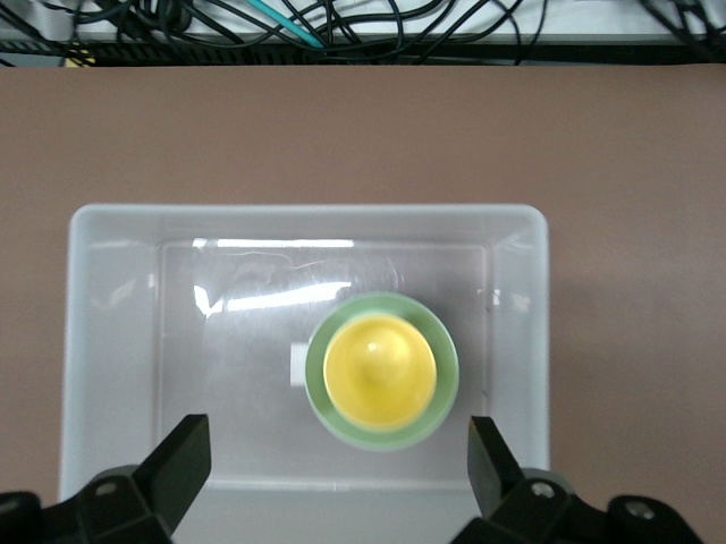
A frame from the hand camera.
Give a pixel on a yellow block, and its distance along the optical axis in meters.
I can't tell, because I don't see any yellow block.
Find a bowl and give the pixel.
[446, 380]
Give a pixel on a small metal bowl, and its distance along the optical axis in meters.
I don't see a small metal bowl.
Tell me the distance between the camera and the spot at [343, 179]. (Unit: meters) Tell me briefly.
That's 0.394 meters.
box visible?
yes
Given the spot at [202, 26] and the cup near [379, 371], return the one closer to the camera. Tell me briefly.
The cup near [379, 371], I think.
